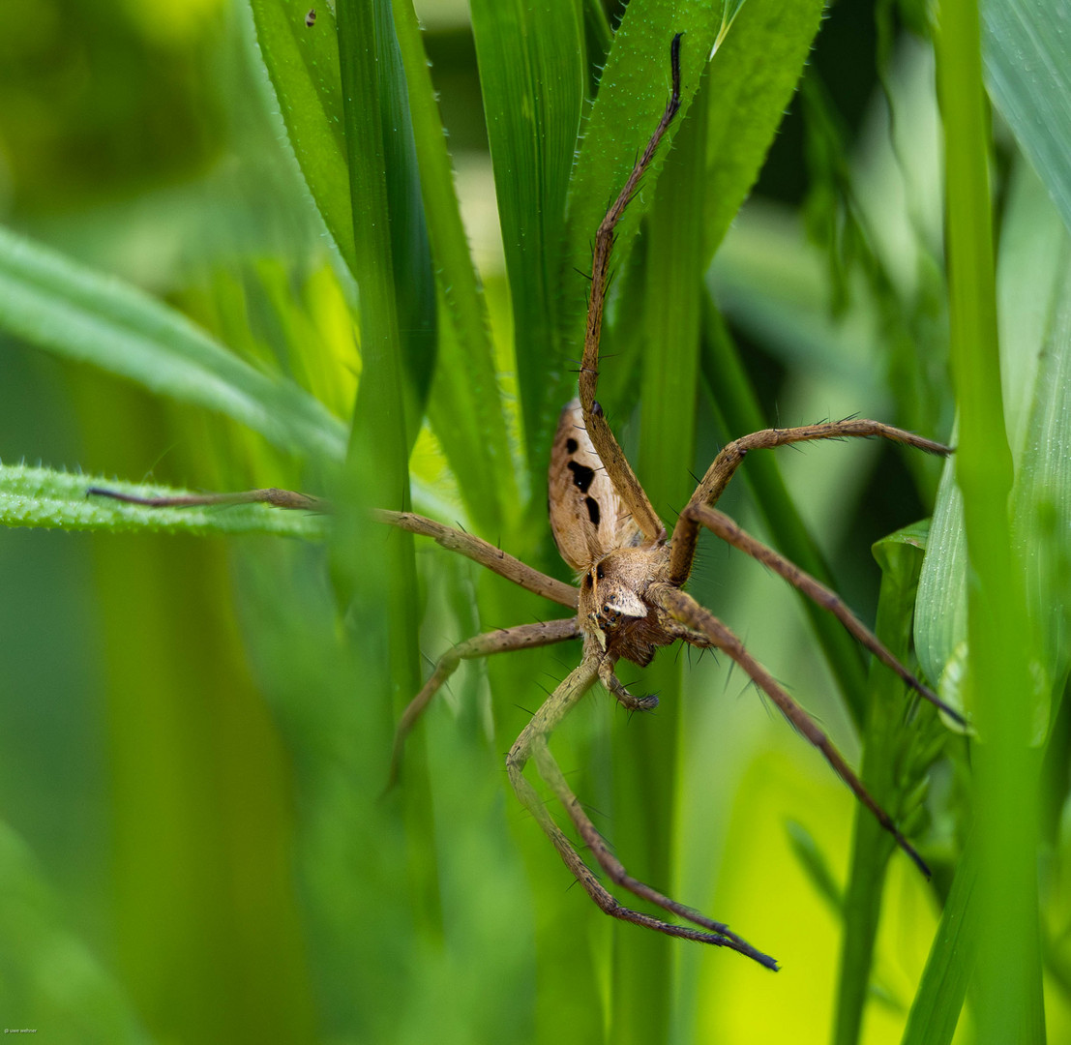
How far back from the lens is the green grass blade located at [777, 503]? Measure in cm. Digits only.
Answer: 5.8
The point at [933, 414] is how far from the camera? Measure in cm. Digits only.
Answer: 6.4
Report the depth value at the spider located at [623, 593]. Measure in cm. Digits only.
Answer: 6.7
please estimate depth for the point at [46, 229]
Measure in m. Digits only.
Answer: 0.083
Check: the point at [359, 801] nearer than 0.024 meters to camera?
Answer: no
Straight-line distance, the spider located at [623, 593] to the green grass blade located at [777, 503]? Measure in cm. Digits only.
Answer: 1.2
